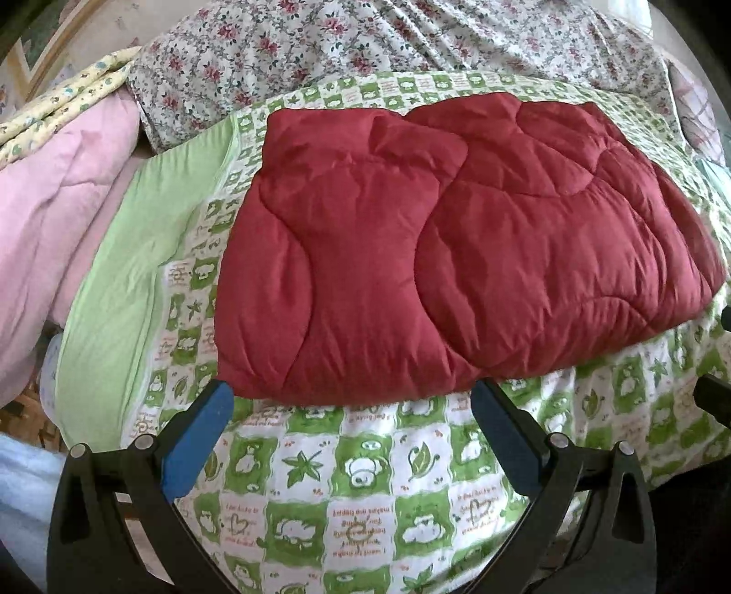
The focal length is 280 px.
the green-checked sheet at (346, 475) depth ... 15.4 centimeters
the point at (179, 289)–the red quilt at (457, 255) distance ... 31.4 centimeters
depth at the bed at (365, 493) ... 14.6 centimeters
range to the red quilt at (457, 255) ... 14.9 centimeters
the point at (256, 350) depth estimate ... 16.6 centimeters
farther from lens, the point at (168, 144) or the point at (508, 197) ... the point at (168, 144)
